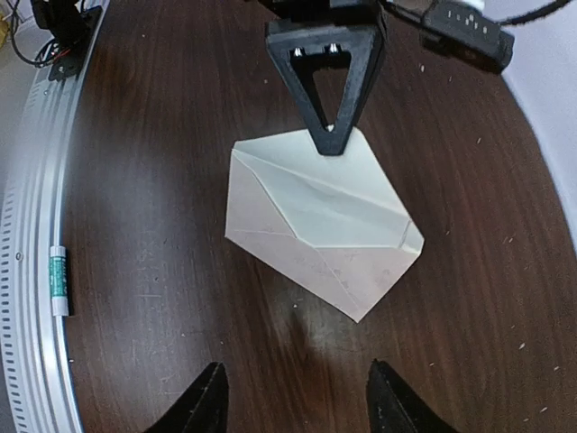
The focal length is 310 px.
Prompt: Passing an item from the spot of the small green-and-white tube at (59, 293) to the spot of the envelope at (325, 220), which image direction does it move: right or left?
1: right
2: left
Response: 1

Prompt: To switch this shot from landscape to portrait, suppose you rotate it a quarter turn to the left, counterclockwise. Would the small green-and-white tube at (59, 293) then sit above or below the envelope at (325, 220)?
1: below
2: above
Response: 1

